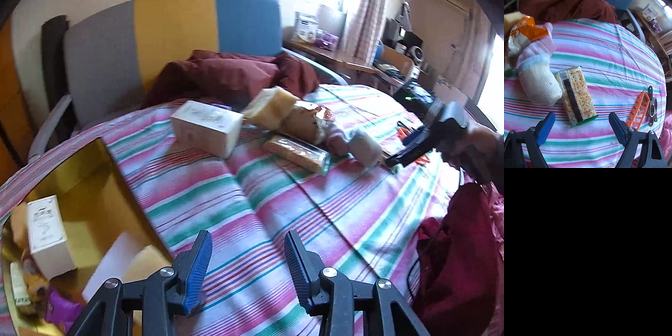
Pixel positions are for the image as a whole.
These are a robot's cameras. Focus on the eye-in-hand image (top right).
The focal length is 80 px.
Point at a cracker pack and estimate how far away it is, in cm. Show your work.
Position in the image: (577, 93)
Edges: (562, 100), (588, 91)
Size in pixels = √((588 − 562)² + (100 − 91)²) = 28 px
Actual size ≈ 4.9 cm
Distance from the camera = focal length × actual size / size in pixels = 80 × 4.9 / 28 = 14.0 cm
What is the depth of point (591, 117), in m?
0.140
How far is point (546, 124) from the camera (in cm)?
8.1
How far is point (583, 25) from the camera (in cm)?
17.5
